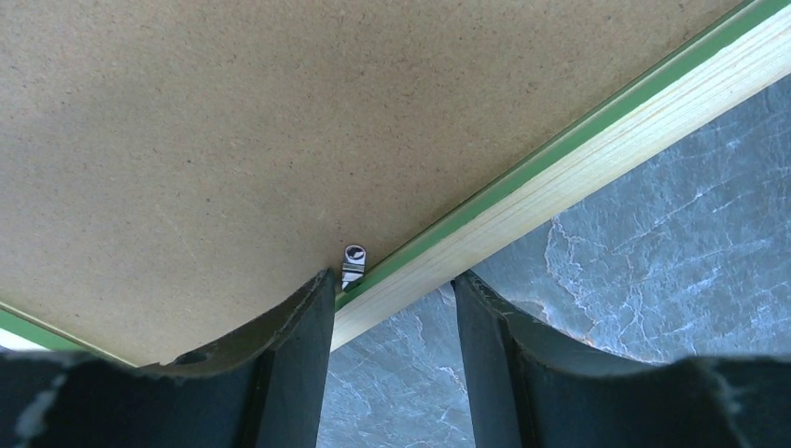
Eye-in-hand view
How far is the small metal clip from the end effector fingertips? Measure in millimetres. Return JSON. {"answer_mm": 16}
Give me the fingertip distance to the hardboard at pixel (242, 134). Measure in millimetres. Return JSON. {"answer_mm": 71}
